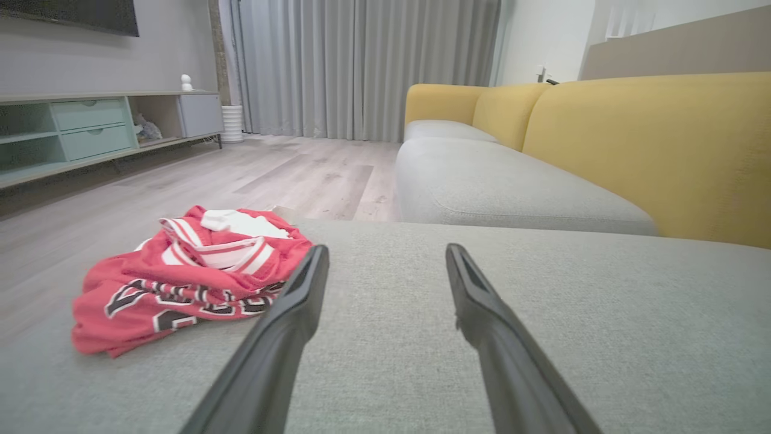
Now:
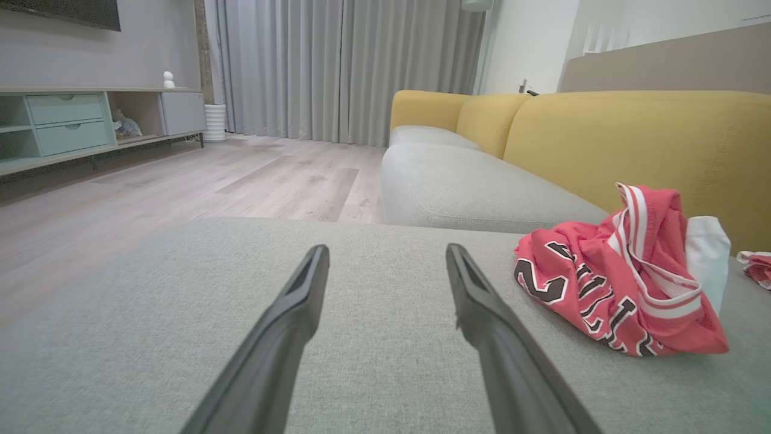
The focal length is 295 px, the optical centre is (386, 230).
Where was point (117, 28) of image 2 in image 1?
[135, 33]
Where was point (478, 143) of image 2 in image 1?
[496, 135]
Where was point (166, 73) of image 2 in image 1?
[184, 76]
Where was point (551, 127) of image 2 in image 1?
[573, 117]
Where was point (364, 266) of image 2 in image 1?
[380, 267]
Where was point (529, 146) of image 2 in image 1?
[549, 137]
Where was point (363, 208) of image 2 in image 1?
[379, 205]
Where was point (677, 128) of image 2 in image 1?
[712, 114]
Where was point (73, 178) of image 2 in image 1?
[98, 181]
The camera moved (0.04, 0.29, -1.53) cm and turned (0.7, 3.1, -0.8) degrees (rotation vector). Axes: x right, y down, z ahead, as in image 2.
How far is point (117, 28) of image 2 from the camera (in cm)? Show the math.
Match in image 1: (135, 33)
Lens distortion: too large to triangulate
Depth by eye ≈ 192.2 cm
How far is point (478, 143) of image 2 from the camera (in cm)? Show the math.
Match in image 1: (496, 135)
Lens distortion: small
Without the rotation = (496, 135) rotated by (-0.7, -3.1, 0.8) degrees = (479, 142)
Parallax in x = 479 - 478 = 1 px, too small to triangulate
Depth by eye ≈ 208.4 cm
